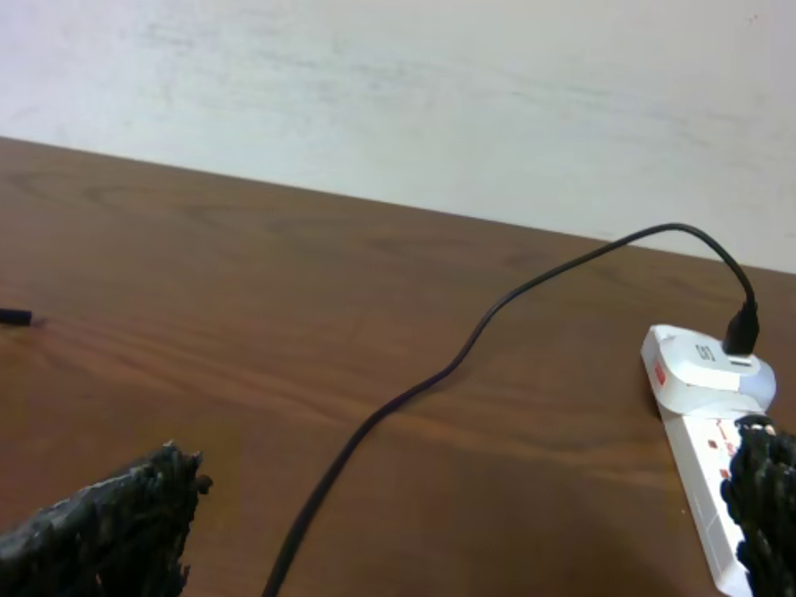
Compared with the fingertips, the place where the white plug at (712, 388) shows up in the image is higher.
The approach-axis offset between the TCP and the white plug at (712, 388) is 19.4 centimetres.
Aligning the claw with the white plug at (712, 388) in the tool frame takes 15.4 centimetres to the right and 11.0 centimetres down.
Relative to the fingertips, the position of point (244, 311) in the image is higher.
